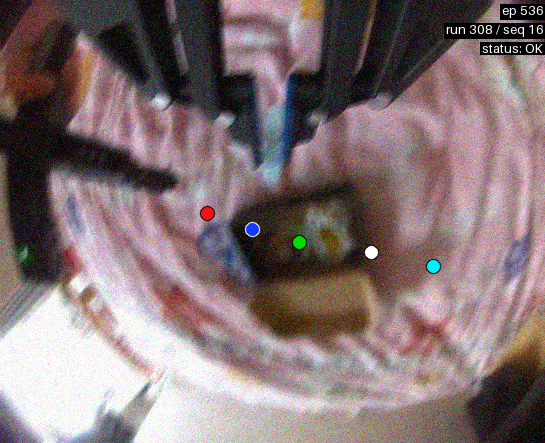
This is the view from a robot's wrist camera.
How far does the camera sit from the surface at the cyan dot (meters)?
0.231 meters

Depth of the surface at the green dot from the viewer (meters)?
0.268 meters

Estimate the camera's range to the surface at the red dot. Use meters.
0.283 meters

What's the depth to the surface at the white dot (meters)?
0.249 meters

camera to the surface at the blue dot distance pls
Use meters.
0.274 meters

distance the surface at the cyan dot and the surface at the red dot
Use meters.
0.338 meters

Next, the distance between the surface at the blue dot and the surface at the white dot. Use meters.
0.162 meters

